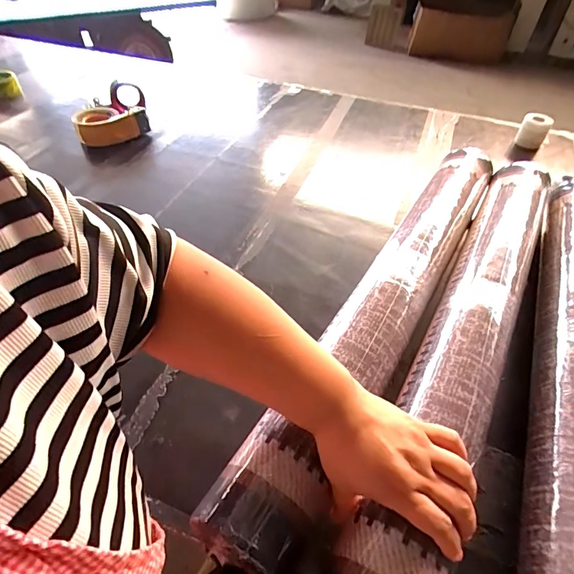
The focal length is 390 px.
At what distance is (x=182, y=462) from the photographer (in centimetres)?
45.9

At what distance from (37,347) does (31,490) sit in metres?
0.063

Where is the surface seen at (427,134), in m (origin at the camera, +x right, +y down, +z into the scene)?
(0.371, -0.403, 1.044)

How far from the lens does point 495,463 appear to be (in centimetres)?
46.3

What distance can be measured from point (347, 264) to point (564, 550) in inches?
17.93

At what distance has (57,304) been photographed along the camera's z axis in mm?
214

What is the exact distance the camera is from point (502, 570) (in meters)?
0.387

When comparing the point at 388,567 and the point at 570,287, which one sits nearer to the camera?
the point at 388,567

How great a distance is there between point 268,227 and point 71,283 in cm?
55.1

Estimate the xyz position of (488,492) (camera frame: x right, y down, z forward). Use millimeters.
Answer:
(226, 230, 441)

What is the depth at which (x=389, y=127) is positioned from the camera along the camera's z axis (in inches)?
43.70

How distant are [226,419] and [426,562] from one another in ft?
0.865

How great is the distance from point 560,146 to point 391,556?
3.699 feet

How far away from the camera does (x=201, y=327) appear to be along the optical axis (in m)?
0.339

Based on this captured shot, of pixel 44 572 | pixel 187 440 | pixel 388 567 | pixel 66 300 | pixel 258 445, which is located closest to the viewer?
pixel 44 572

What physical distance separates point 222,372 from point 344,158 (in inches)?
30.39

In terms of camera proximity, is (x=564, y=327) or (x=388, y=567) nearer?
(x=388, y=567)

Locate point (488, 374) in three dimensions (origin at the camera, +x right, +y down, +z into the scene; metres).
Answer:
(0.221, 0.096, 0.433)

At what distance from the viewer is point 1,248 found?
0.188 m

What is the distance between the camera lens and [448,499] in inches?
12.43

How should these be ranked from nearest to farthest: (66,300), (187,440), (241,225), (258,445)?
(66,300)
(258,445)
(187,440)
(241,225)

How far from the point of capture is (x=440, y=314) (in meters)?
0.514

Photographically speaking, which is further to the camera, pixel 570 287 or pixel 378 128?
pixel 378 128
